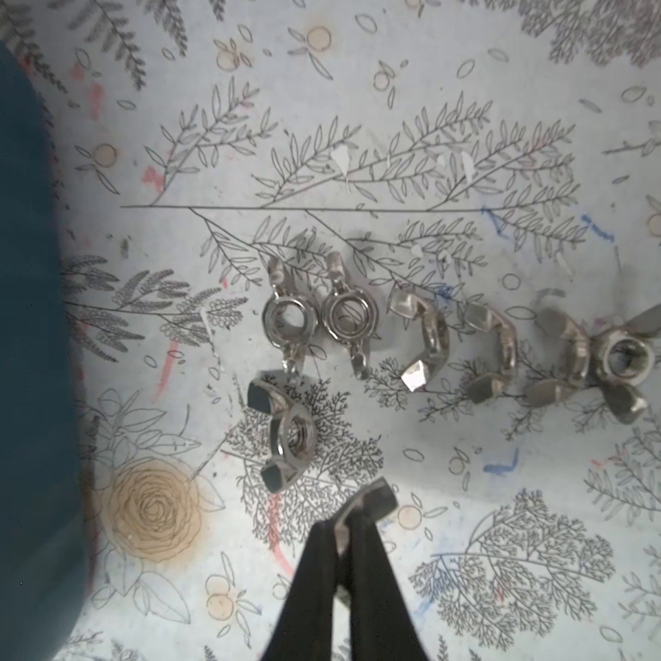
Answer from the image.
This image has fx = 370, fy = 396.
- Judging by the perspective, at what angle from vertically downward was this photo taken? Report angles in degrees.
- 5°
